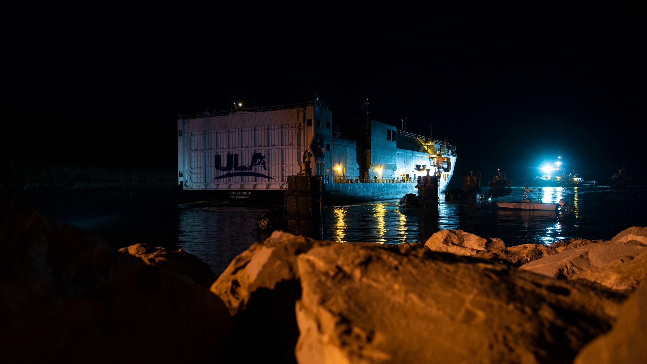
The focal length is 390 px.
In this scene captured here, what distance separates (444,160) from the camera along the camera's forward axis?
5131 centimetres

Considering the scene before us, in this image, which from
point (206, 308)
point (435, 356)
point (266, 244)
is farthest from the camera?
point (266, 244)

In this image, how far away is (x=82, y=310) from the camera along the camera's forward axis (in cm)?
206

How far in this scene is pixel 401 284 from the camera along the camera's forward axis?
2.30m

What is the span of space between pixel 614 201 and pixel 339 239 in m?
38.1

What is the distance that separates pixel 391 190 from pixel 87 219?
1177 inches

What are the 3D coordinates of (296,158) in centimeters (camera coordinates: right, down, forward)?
(-214, -185, 3072)

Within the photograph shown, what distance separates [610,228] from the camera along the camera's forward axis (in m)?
17.5

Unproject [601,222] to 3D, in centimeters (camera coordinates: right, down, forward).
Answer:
(1428, 208, 2019)

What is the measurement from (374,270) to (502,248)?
6.53m

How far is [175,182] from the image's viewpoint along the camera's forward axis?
66312 mm

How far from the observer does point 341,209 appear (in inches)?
1115

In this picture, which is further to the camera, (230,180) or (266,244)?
(230,180)

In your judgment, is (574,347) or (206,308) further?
(206,308)

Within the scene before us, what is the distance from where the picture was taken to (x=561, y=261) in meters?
4.73

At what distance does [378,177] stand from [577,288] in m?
39.9

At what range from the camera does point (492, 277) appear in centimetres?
235

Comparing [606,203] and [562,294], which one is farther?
[606,203]

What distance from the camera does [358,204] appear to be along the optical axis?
115ft

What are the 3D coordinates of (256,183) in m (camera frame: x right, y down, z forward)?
(-5.41, 0.16, 31.66)

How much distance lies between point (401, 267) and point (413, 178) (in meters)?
49.7

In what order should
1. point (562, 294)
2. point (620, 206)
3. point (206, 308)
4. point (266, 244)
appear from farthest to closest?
point (620, 206), point (266, 244), point (206, 308), point (562, 294)

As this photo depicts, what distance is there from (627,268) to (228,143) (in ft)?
104
